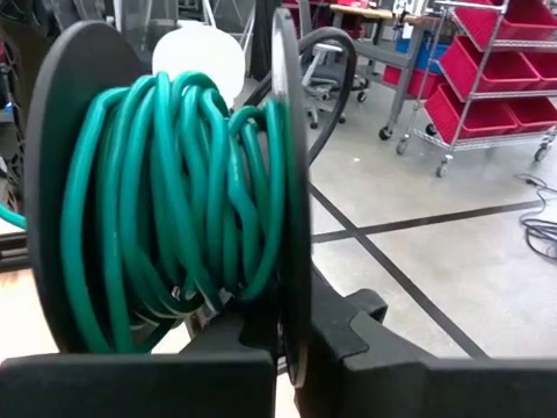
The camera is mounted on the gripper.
(1) How far is it from the spot at (406, 228) over to the spot at (322, 194) (m)?
Solution: 0.55
(2) Quick sanity check: the spot at (556, 93) more than 4.4 m out from the camera?
Solution: No
(3) the depth at the spot at (322, 194) (m)?
Solution: 2.45
(4) Which is the more faraway one, the spot at (511, 345) or the spot at (406, 228)?
Solution: spot at (406, 228)
(5) Could you work out the distance between the spot at (511, 345) and the spot at (456, 180) (m)?
Solution: 1.56
(6) Now find how far the spot at (413, 125) is from the spot at (556, 93). (Unit: m)
Solution: 1.01
(7) What's the depth to the spot at (456, 180) (m)?
Solution: 2.87
(8) I need to know which is nearer the camera, the spot at (413, 125) or the spot at (516, 55).
Solution: spot at (516, 55)
